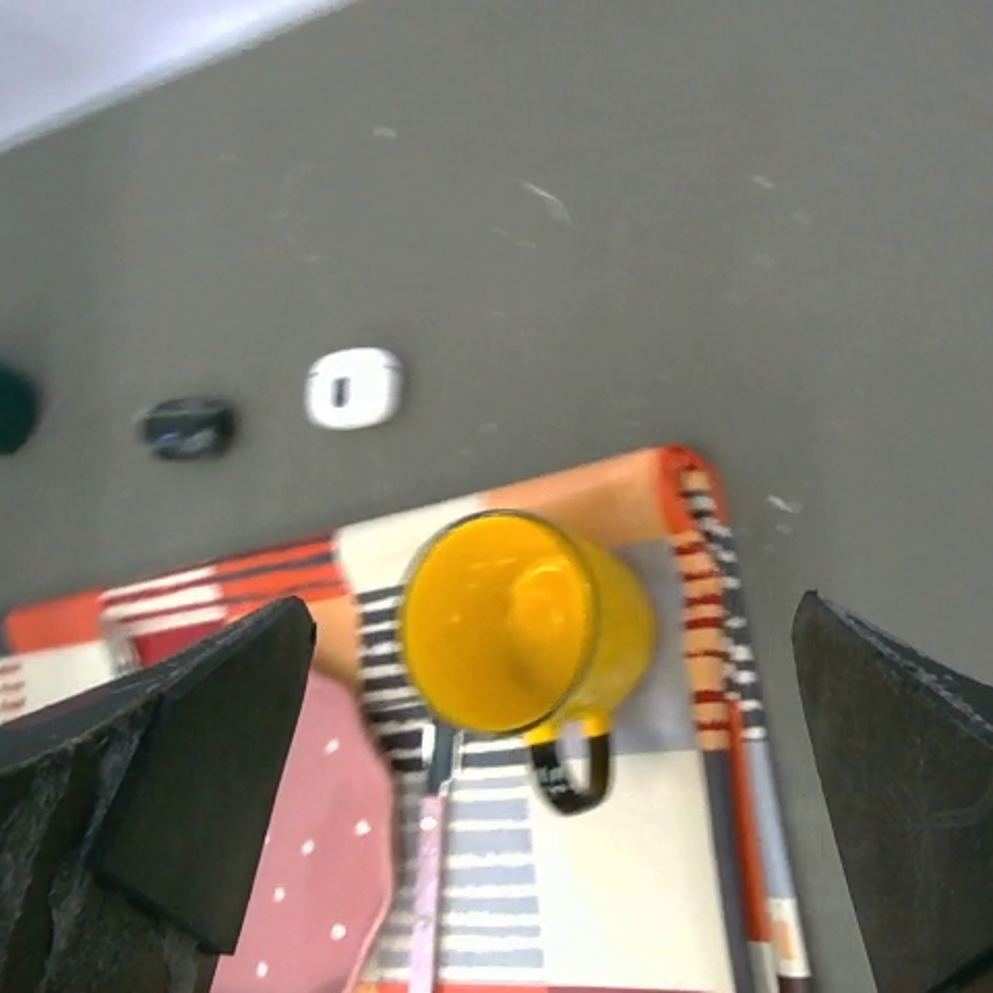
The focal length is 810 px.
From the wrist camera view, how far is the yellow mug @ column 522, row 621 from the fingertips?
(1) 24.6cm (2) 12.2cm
1
